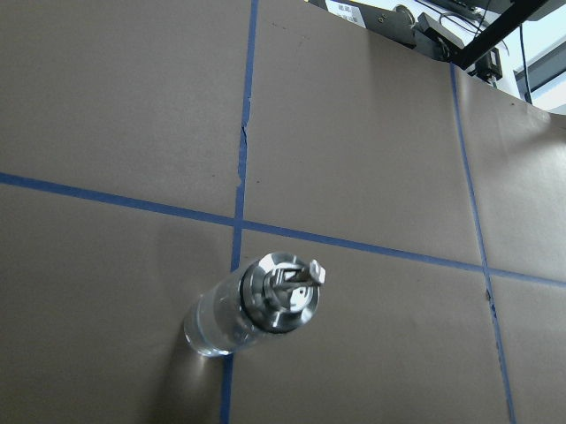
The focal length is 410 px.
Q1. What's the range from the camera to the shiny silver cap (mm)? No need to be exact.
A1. Its depth is about 258 millimetres.

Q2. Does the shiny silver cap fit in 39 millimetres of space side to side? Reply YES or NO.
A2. NO

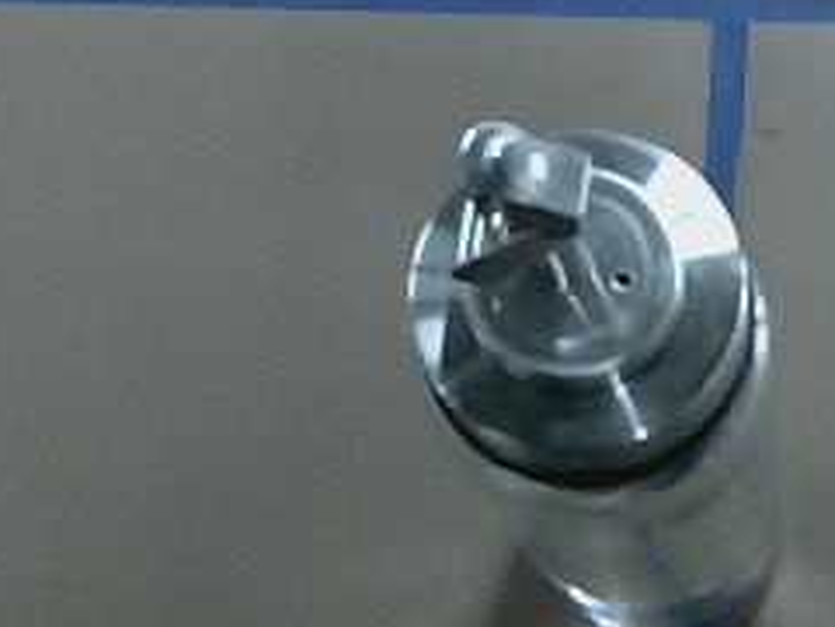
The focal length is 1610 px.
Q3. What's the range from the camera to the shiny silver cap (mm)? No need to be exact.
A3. Its depth is about 232 millimetres.

